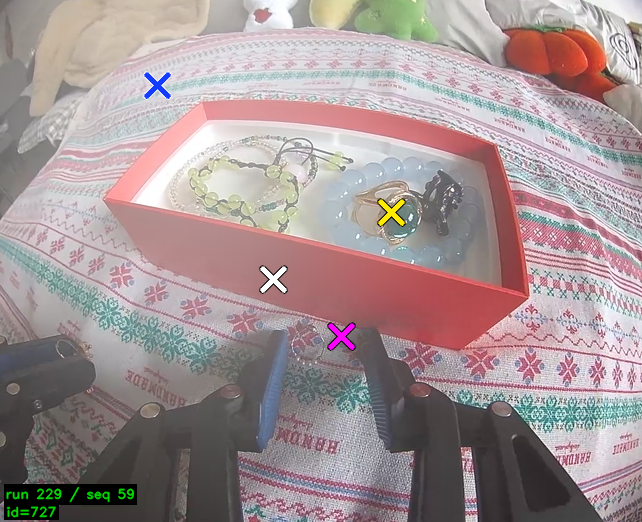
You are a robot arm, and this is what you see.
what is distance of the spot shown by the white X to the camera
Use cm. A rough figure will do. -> 11
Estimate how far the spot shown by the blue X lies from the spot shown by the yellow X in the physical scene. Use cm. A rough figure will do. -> 43
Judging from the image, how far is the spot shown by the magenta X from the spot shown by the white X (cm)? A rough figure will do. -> 4
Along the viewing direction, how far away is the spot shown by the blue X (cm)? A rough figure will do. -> 31
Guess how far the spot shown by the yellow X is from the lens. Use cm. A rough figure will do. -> 10
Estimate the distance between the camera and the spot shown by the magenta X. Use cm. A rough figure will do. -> 12
